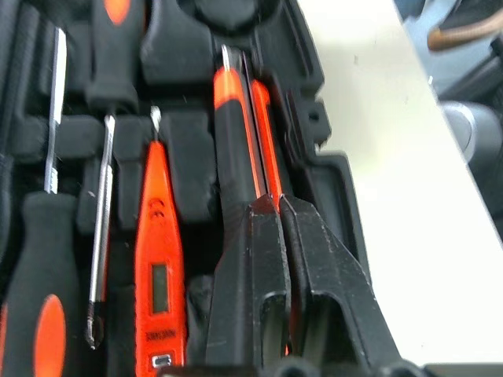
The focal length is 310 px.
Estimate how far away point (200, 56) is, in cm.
15.0
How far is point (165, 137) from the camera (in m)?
0.13
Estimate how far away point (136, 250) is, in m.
0.11
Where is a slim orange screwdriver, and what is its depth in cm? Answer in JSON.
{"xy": [158, 260], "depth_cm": 11.1}
